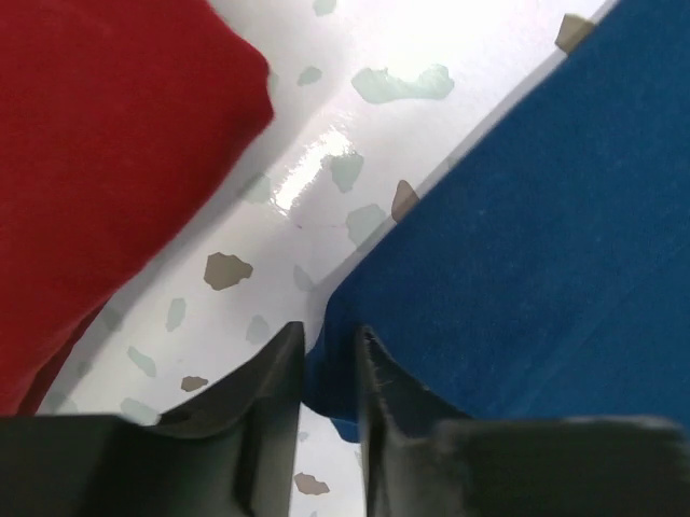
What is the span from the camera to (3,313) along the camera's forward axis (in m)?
0.10

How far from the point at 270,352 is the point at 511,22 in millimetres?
120

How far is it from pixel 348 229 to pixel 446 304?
1.70 inches

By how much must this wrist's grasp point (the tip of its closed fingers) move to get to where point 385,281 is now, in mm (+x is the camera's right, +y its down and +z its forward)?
(19, -18, -9)

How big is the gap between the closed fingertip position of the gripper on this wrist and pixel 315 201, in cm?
4.6

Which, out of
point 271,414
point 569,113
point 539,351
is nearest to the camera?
point 271,414

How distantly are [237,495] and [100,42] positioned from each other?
0.09 meters

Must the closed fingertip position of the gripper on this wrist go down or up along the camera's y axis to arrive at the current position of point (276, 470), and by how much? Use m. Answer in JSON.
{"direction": "down", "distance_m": 0.024}

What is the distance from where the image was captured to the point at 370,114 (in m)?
0.14

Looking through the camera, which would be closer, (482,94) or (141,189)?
(141,189)

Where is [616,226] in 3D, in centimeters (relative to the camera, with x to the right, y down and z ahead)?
(8.1, -1.1, 12.8)

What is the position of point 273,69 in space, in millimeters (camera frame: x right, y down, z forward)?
(-26, -63, 136)

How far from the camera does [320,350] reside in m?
0.15

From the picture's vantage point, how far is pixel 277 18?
0.429ft

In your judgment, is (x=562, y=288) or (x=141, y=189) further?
(x=562, y=288)

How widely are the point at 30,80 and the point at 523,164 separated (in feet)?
0.41

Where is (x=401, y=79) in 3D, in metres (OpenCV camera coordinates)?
(0.016, -0.058, 0.134)

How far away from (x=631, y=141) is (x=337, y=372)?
0.379 ft

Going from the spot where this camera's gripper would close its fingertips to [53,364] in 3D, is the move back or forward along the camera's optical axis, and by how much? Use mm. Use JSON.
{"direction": "forward", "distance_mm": 26}

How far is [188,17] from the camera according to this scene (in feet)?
0.27

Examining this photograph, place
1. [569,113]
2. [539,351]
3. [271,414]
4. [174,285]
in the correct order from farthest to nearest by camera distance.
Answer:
[174,285]
[539,351]
[569,113]
[271,414]

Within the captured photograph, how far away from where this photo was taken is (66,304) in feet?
0.35

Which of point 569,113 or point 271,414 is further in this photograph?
point 569,113

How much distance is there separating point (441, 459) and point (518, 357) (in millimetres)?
115

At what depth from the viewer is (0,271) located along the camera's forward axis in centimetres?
10.1

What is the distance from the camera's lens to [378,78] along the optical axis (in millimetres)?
134

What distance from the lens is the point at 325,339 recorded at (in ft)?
0.48
